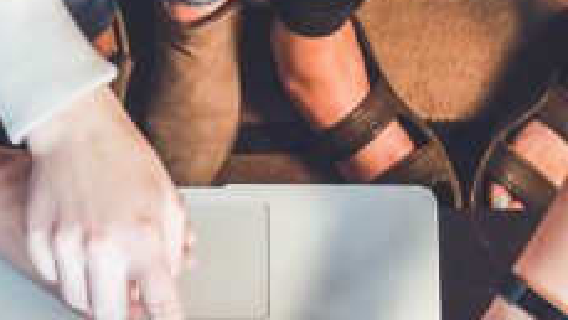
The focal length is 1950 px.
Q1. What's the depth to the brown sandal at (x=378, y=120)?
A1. 165.7 cm

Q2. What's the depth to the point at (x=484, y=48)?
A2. 174.3 cm

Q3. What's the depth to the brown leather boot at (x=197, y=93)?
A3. 162.5 cm

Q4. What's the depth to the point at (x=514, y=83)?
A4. 173.4 cm

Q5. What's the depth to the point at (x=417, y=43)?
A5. 174.7 cm

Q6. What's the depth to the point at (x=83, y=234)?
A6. 119.0 cm

